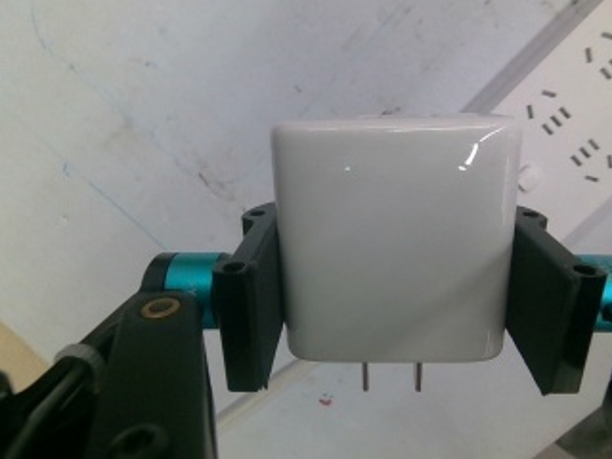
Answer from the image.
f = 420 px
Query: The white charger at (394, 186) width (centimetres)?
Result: 5.0
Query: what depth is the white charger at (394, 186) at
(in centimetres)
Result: 8.5
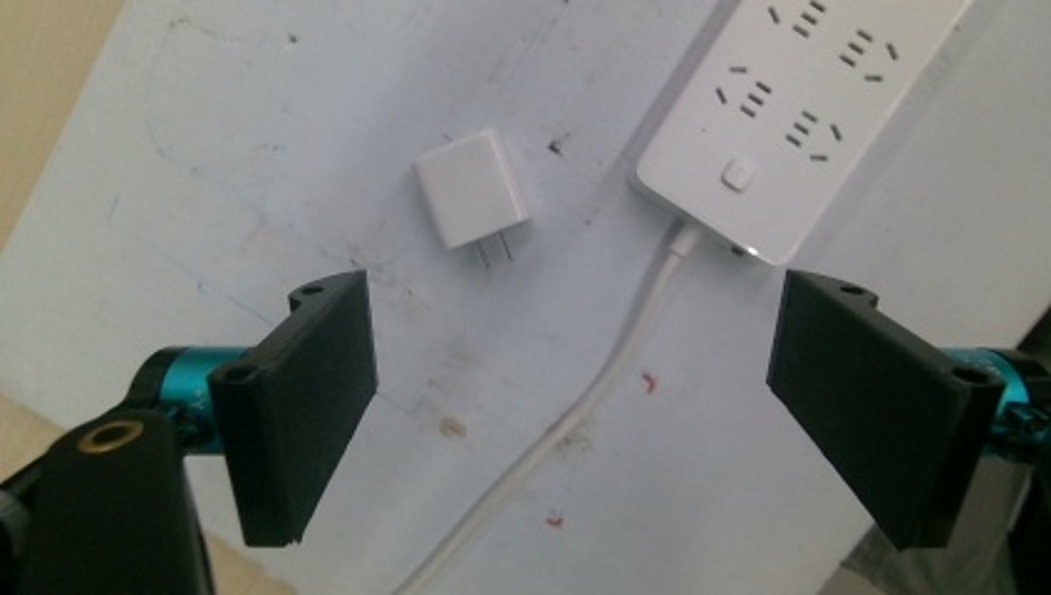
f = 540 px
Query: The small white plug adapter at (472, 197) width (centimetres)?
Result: 4.3
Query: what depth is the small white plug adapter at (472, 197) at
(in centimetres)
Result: 26.4
